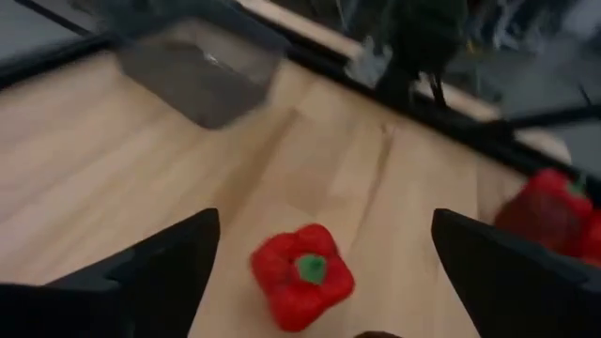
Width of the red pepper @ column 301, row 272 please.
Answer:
Just about 5.6 cm.
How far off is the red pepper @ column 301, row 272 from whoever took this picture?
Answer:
I'd say 19.6 cm.
